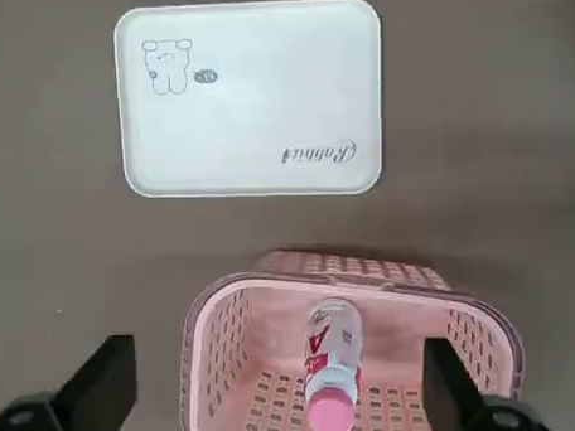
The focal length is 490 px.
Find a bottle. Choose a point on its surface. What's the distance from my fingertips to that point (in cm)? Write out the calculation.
Where the fingertips would meet: at (282, 344), depth ≈ 15.6 cm
Bottle: at (333, 358), depth ≈ 45.0 cm
Forward = object depth - fingertip depth = 45.0 - 15.6 = 29.4 cm
Right of the fingertips ≈ 3.1 cm
Down from the fingertips ≈ 10.8 cm
Distance = sqrt(forward^2 + right^2 + down^2) = sqrt(29.4^2 + 3.1^2 + 10.8^2) = 31.5 cm
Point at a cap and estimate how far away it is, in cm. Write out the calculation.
Pixel: (329, 411)
Opposite edges: (307, 413), (353, 413)
Apparent size = 353 - 307 = 46 px
Real size ≈ 3.9 cm
Depth = focal length * real size / apparent size = 490 * 3.9 / 46 = 41.5 cm
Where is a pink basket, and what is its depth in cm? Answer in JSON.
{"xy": [243, 406], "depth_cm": 54.0}
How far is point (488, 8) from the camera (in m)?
0.544
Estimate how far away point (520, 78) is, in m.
0.552
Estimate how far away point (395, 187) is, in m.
0.579
